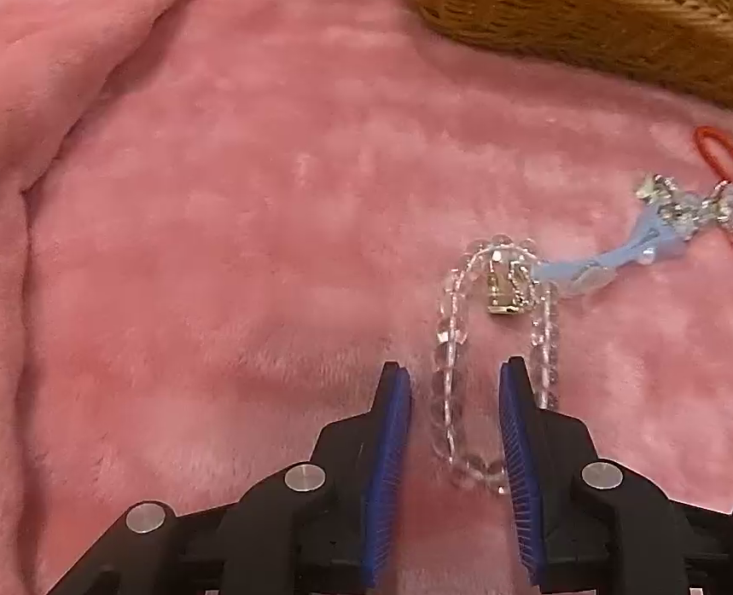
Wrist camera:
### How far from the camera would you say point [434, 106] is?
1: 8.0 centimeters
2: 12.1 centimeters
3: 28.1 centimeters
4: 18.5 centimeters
4: 18.5 centimeters

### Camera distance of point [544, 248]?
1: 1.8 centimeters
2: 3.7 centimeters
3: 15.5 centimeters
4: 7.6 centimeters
3: 15.5 centimeters

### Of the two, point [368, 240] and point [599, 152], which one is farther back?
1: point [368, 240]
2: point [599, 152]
2: point [599, 152]

